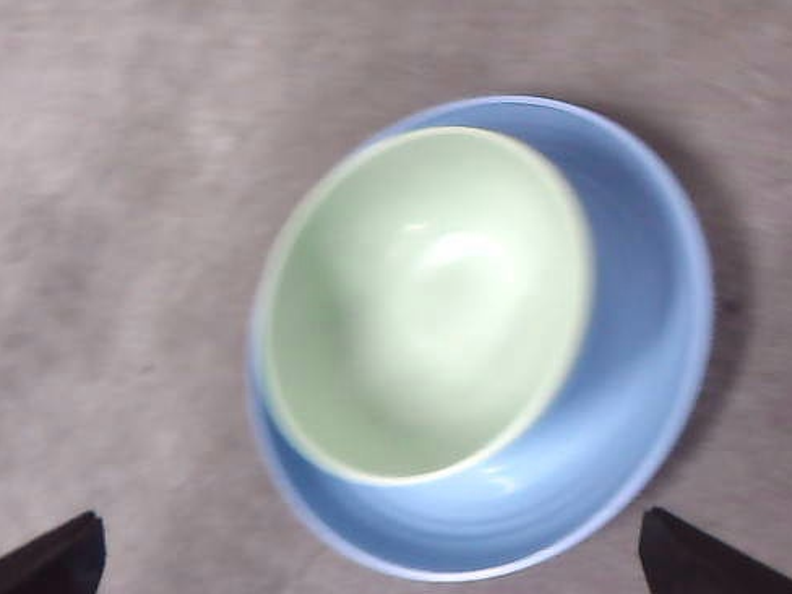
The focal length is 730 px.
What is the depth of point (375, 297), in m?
0.34
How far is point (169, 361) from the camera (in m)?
0.41
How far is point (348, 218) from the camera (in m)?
0.32
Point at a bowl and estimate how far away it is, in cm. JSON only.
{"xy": [426, 291], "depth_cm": 33.4}
